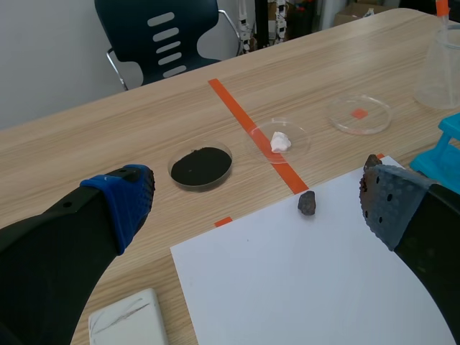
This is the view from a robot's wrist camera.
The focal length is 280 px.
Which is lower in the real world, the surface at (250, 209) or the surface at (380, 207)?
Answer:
surface at (250, 209)
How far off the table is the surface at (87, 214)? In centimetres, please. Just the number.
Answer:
21.0
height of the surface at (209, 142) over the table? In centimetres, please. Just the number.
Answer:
0.0
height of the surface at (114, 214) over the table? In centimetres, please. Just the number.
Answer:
19.9
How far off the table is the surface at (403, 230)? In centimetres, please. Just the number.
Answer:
18.6
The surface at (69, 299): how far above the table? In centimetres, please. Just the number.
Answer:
19.8
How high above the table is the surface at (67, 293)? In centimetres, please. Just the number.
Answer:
20.0
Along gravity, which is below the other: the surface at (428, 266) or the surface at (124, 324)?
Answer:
surface at (124, 324)
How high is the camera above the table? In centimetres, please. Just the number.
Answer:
27.0
